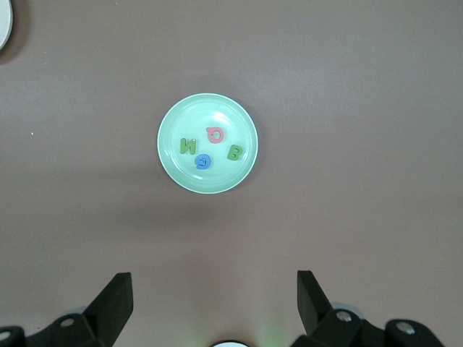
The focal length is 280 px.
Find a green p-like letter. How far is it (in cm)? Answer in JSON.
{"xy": [185, 146], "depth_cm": 57.2}
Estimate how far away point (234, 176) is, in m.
0.57
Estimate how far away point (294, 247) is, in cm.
61.6
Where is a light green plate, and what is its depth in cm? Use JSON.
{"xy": [207, 144], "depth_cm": 57.2}
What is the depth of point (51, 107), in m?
0.56
